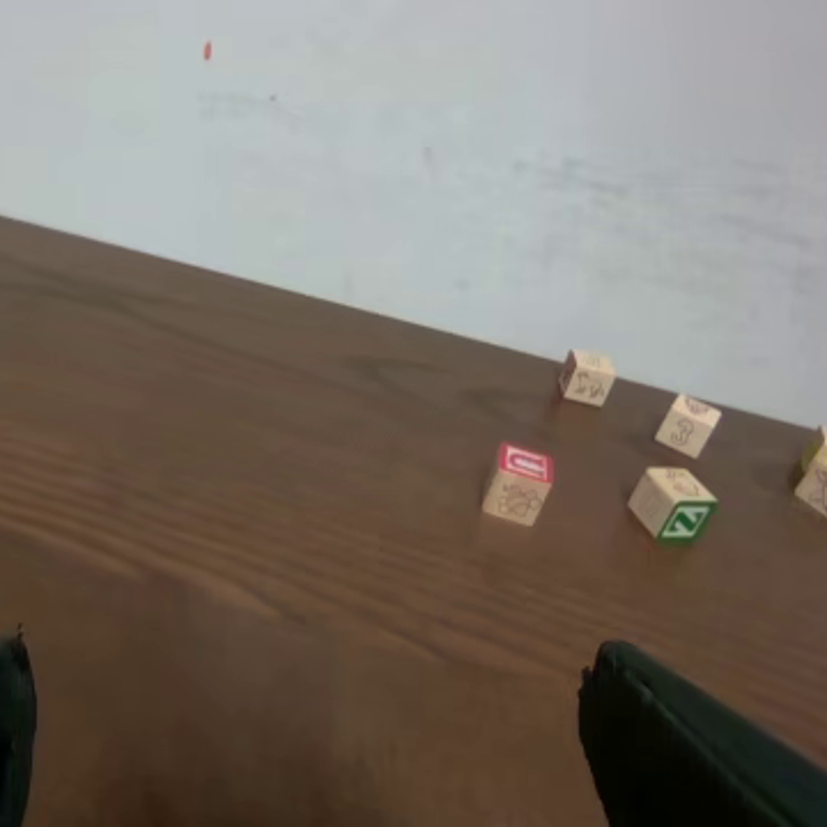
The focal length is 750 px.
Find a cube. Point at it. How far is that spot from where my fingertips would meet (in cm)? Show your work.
Where the fingertips would meet: at (304, 678), depth: about 9.5 cm
Cube: at (669, 504), depth: about 42.0 cm
Forward = object depth - fingertip depth = 42.0 - 9.5 = 32.5 cm
Right of the fingertips: about 20.3 cm
Down from the fingertips: about 1.7 cm
Distance = sqrt(forward^2 + right^2 + down^2) = sqrt(32.5^2 + 20.3^2 + 1.7^2) = 38.4 cm
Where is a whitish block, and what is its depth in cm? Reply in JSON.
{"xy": [690, 421], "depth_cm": 50.8}
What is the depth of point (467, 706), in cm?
30.7
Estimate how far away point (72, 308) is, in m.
0.528
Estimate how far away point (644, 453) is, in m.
0.515
